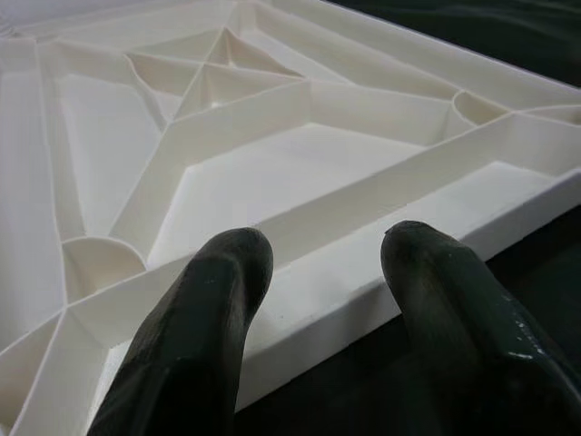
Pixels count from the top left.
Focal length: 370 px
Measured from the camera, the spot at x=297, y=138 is 24.0 centimeters away.
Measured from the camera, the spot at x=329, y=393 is 12.4 centimeters away.
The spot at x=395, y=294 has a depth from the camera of 9.3 centimeters.
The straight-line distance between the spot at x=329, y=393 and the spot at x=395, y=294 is 5.2 centimeters.
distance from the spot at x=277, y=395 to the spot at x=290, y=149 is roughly 14.7 centimeters
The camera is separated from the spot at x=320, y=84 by 23.5 centimeters.
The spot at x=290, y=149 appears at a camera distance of 23.0 centimeters.
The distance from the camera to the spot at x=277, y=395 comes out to 12.6 centimeters.
